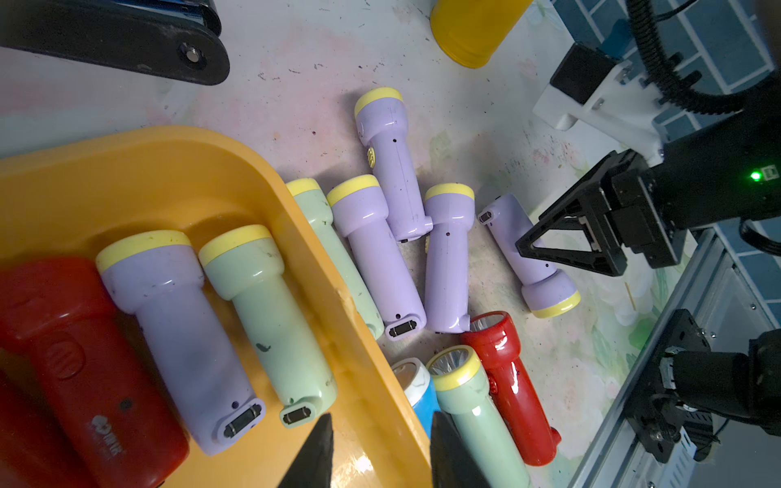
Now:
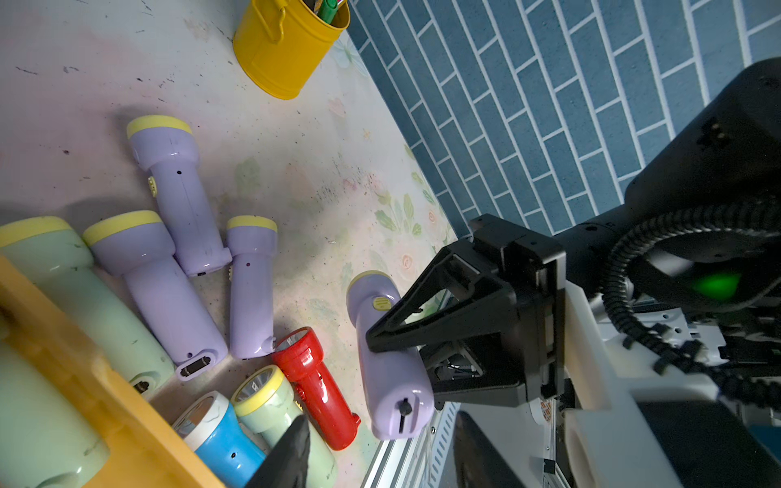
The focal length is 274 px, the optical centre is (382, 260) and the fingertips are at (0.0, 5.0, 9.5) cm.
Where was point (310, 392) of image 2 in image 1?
[504, 386]
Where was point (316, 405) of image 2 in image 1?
[510, 403]
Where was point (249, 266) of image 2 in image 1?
[448, 235]
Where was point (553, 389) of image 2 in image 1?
out of view
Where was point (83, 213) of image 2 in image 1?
[324, 182]
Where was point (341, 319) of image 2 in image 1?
[529, 311]
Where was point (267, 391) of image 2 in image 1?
[465, 371]
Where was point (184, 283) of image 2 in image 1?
[395, 247]
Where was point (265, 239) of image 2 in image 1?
[465, 208]
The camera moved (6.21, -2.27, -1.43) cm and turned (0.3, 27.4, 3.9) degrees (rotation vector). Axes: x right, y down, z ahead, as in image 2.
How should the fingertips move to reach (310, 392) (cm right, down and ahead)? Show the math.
Match in image 1: (504, 386)
Lens distortion: small
With the camera's turn undone = (504, 386) rotated by (-0.3, -27.4, -3.9) degrees = (373, 373)
Shift in x = 373 - 310 = 63 px
Pixels from centre = 373 - 382 = -9 px
Depth = (focal length * move right - pixels from centre * move ahead) / shift = (274 * 6.21 - (-9) * (-1.43)) / 63 = (1701.54 - 12.87) / 63 = 1688.67 / 63 = 26.8 cm
Right of the camera ≈ -7.0 cm
Down from the camera ≈ 12.0 cm
Offset = (right, down, depth) - fingertips = (-7.0, 12.0, 26.8) - (0.0, 5.0, 9.5) = (-7.0, 7.0, 17.3) cm
Between the fingers? no
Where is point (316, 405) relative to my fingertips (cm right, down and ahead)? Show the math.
Match in image 1: (510, 403)
Lens distortion: small
With the camera's turn undone = (510, 403) rotated by (-0.3, -27.4, -3.9) degrees = (379, 386)
Shift in x = 379 - 316 = 63 px
Pixels from centre = 379 - 382 = -3 px
Depth = (focal length * move right - pixels from centre * move ahead) / shift = (274 * 6.21 - (-3) * (-1.43)) / 63 = (1701.54 - 4.29) / 63 = 1697.25 / 63 = 26.9 cm
Right of the camera ≈ -6.4 cm
Down from the camera ≈ 13.3 cm
Offset = (right, down, depth) - fingertips = (-6.4, 13.3, 26.9) - (0.0, 5.0, 9.5) = (-6.4, 8.3, 17.4) cm
Between the fingers? no
